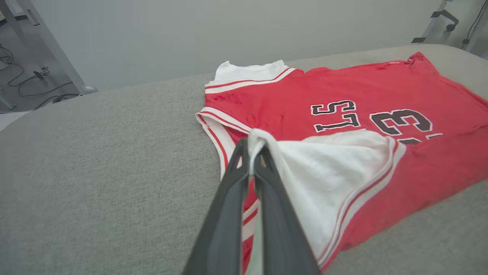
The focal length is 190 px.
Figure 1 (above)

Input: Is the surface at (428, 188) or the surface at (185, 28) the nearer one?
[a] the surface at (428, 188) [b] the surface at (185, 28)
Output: [a] the surface at (428, 188)
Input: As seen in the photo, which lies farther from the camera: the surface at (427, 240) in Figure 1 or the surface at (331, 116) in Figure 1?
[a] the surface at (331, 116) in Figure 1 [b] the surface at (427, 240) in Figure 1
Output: [a] the surface at (331, 116) in Figure 1
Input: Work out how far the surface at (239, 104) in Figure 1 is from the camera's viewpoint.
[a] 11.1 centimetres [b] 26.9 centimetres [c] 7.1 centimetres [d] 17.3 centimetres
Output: [b] 26.9 centimetres
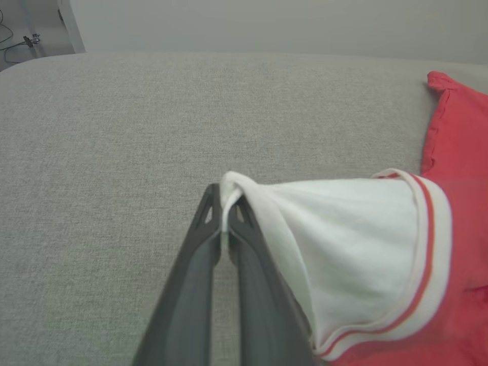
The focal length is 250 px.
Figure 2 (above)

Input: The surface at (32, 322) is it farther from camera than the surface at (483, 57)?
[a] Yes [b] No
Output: [b] No
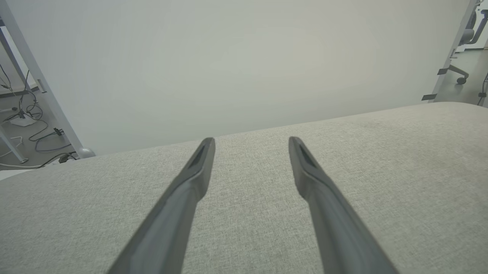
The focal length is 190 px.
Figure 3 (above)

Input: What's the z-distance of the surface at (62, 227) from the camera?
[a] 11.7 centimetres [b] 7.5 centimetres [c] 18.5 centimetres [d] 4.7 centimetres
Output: [c] 18.5 centimetres
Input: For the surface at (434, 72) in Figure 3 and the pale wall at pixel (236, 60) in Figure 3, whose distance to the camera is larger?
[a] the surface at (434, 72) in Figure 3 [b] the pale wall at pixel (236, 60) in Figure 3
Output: [a] the surface at (434, 72) in Figure 3
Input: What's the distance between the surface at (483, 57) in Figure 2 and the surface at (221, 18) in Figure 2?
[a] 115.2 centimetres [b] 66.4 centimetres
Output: [b] 66.4 centimetres
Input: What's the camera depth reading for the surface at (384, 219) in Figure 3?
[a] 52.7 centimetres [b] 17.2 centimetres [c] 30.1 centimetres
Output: [b] 17.2 centimetres
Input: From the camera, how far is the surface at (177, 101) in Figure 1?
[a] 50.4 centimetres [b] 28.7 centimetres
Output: [b] 28.7 centimetres
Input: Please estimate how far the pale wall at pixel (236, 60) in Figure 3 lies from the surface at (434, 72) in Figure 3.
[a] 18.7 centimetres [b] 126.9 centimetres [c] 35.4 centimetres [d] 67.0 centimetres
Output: [d] 67.0 centimetres
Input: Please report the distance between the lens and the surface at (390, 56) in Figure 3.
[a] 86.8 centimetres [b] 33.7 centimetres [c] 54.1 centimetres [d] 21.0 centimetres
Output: [c] 54.1 centimetres
